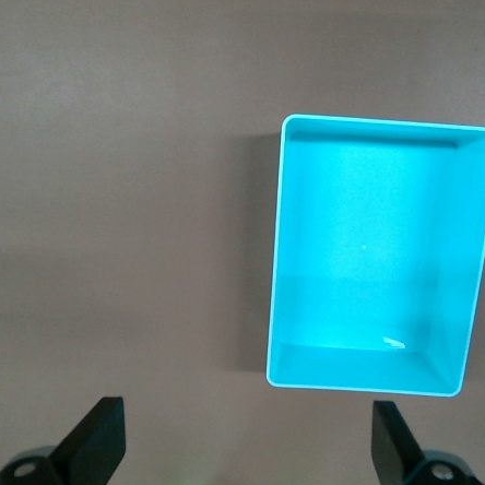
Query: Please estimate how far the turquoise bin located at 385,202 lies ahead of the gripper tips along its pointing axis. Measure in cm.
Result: 40.8
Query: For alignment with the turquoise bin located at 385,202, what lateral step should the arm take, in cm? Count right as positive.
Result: 15.4
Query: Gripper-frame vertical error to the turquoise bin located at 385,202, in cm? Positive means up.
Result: 8.1
